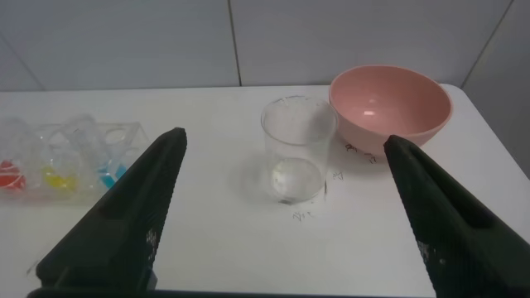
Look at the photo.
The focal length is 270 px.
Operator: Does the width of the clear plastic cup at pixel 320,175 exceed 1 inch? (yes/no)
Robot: Yes.
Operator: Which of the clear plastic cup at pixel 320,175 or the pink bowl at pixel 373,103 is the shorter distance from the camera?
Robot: The clear plastic cup.
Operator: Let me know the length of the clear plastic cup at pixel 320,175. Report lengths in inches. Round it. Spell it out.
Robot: Five inches.
